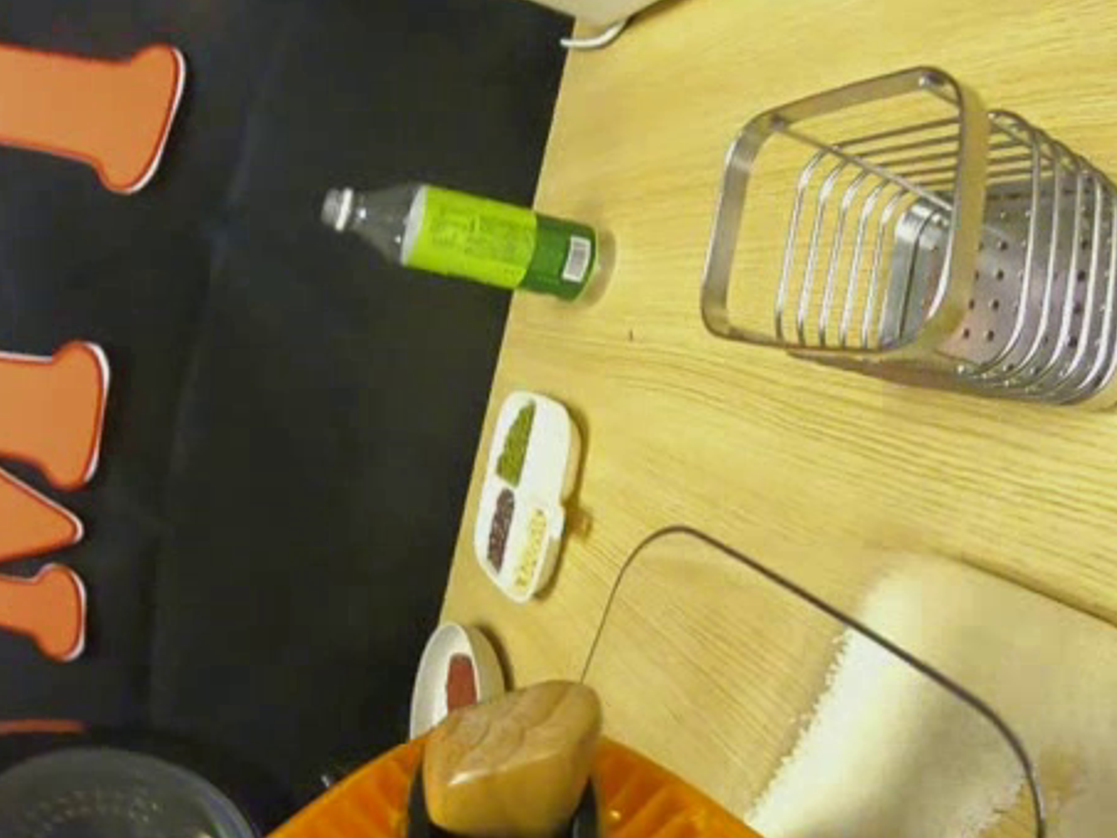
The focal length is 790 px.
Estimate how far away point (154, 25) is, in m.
0.666
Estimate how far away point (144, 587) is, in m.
0.758
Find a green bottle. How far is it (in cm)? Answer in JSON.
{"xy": [468, 233], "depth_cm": 53.0}
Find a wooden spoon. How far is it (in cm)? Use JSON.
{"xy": [507, 767], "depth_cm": 10.4}
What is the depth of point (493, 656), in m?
0.631
